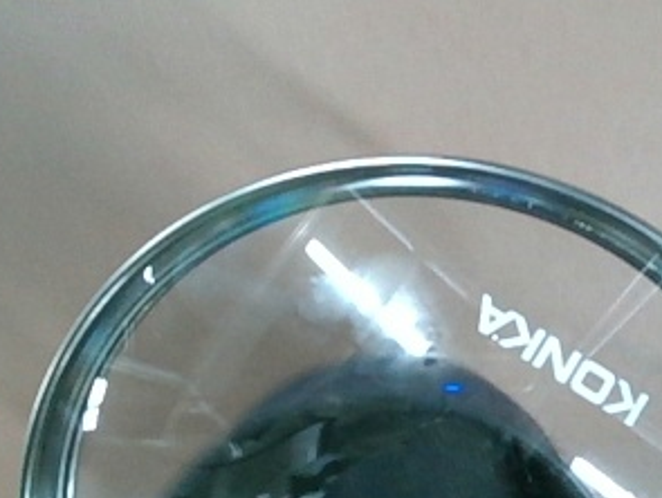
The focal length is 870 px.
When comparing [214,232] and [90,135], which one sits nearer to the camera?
[214,232]

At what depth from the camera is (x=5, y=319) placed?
0.365m

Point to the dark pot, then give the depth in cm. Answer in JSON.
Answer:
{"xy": [400, 474], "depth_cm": 21.6}

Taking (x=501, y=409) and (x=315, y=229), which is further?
(x=315, y=229)

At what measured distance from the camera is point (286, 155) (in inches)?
13.71

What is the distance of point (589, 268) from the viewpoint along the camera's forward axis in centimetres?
33.6

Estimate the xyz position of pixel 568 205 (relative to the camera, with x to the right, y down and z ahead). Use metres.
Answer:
(0.048, -0.009, 0.173)

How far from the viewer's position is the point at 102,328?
0.602 feet

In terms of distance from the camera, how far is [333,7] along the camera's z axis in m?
0.341

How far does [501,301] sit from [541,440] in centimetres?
14.0

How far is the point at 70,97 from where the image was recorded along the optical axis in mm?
355

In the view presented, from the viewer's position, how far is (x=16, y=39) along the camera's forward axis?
1.164ft

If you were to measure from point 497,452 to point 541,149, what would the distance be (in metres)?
0.164

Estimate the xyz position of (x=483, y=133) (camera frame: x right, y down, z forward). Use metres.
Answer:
(0.060, -0.044, 0.340)

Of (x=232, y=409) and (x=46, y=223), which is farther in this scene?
(x=46, y=223)

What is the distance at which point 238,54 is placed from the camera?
347 millimetres

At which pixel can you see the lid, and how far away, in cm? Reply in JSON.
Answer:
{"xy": [456, 306], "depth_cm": 33.8}

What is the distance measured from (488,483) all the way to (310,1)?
207 millimetres

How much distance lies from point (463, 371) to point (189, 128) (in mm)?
176
